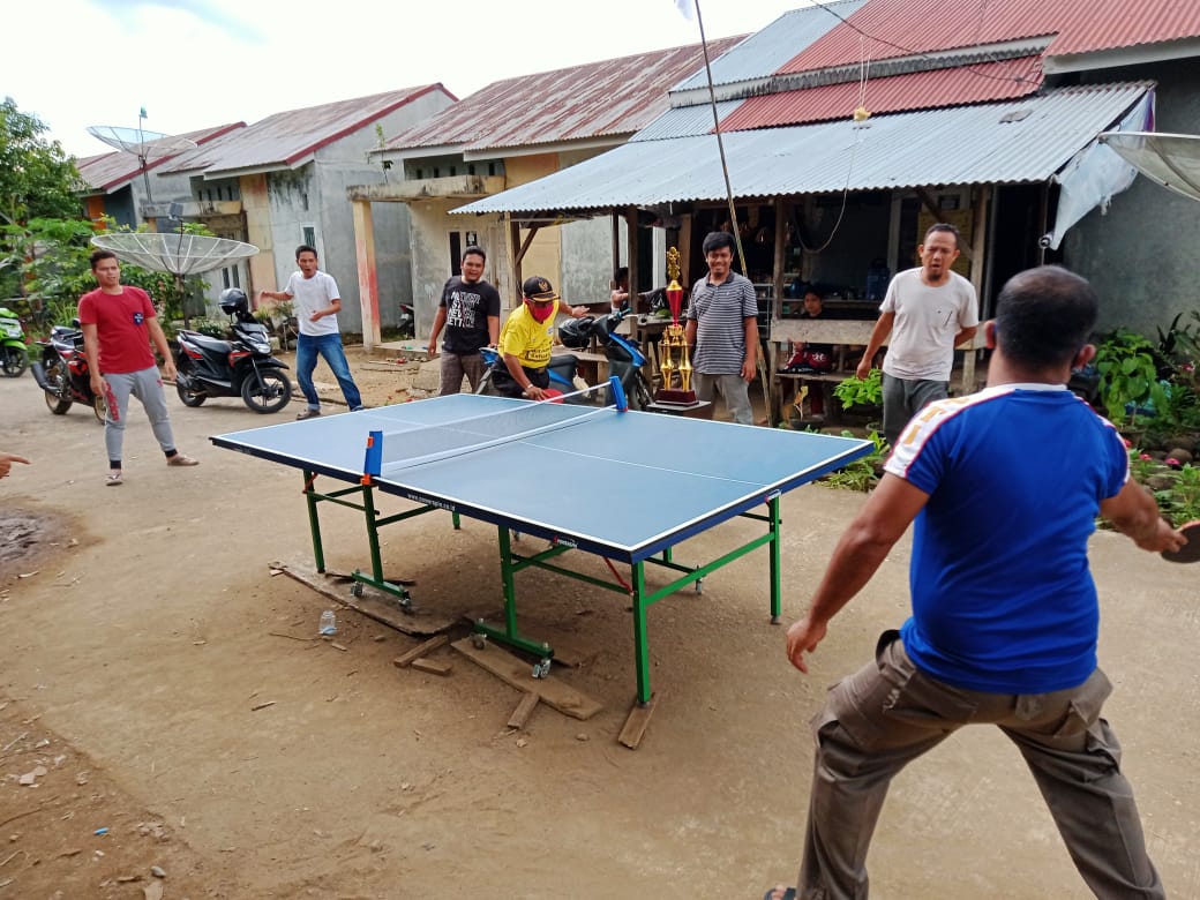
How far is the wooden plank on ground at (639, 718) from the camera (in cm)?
324.8
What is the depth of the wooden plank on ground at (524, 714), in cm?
336.0
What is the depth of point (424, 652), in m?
3.918
